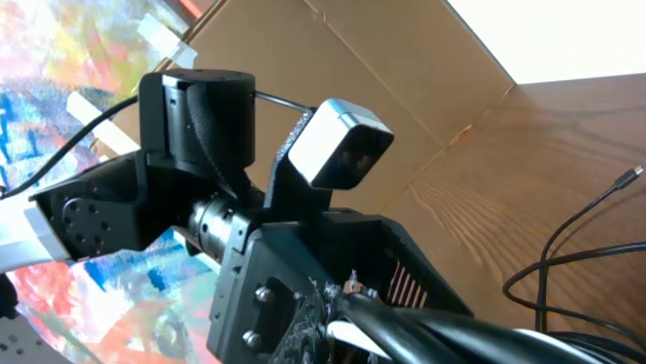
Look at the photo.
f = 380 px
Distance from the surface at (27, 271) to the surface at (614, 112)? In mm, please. About 1295mm.
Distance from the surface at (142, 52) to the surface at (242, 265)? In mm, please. About 867mm.
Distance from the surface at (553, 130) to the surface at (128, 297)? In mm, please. About 1037mm.
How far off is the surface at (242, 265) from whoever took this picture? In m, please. It's about 0.167m away.
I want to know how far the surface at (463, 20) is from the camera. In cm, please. Looks like 84.0cm.
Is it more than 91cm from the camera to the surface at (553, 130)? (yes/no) No.
